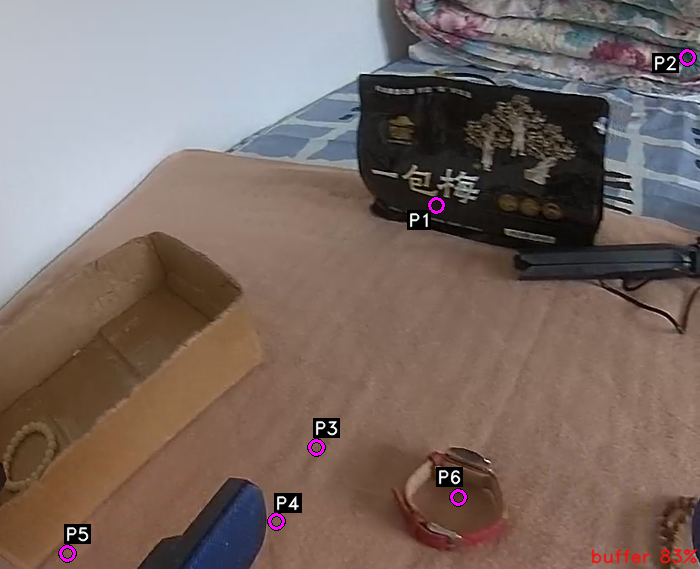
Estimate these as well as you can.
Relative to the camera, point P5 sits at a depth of 27.4 cm.
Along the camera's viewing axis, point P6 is 27.5 cm out.
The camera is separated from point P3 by 31.9 cm.
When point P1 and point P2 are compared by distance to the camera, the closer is point P1.
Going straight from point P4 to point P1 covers 32.2 cm.
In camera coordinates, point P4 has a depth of 27.9 cm.
